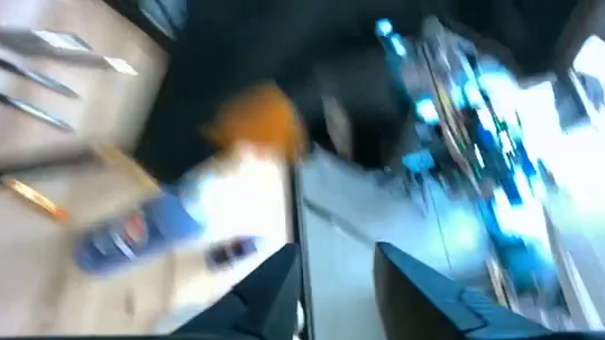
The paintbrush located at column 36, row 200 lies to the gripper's left.
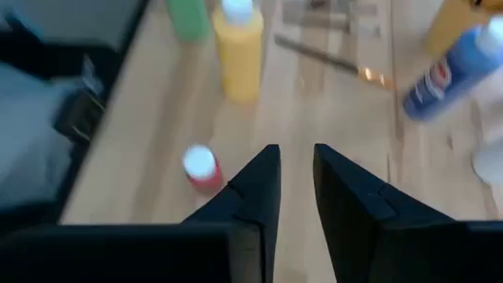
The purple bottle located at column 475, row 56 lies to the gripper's right.
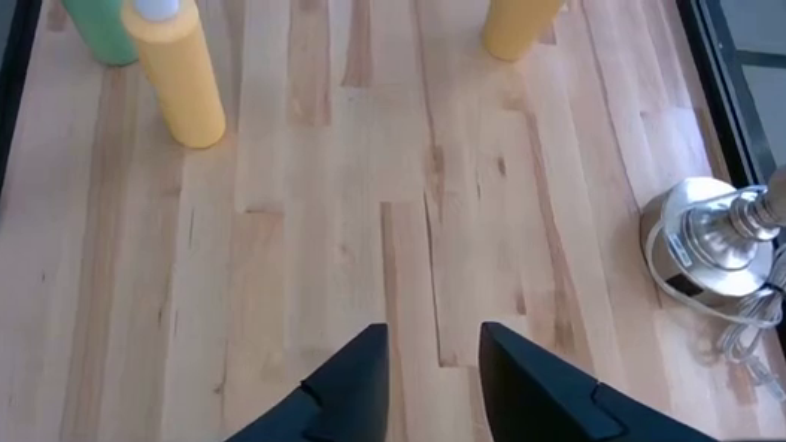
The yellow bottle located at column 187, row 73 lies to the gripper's left.
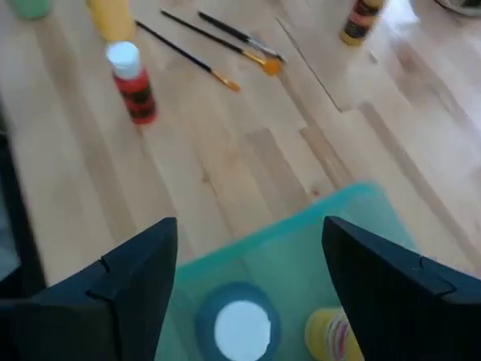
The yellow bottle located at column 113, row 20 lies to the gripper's left.
